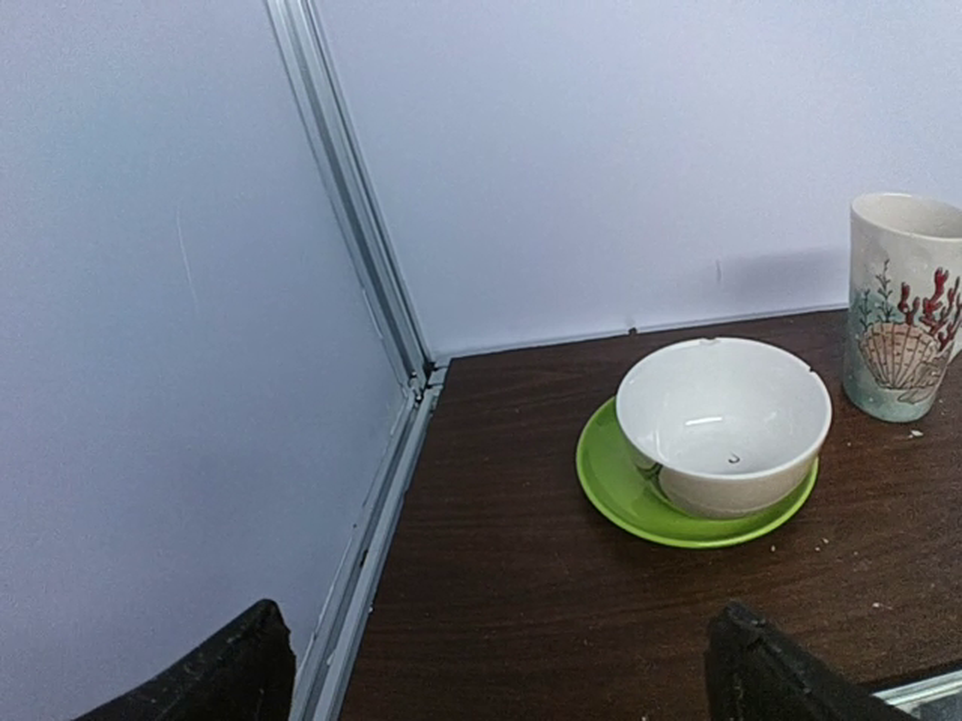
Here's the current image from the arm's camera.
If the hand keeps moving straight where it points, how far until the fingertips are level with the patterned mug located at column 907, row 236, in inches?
Approx. 6.3 in.
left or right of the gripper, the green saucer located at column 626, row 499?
Right.
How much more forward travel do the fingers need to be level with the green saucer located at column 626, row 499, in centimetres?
Approx. 16.2 cm.
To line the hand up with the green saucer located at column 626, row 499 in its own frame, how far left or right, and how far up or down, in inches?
2.9 in right; 3.6 in down.
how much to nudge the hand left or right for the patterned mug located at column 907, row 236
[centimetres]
22.6 cm right.
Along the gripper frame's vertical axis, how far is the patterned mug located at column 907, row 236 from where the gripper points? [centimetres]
7.1 cm up.
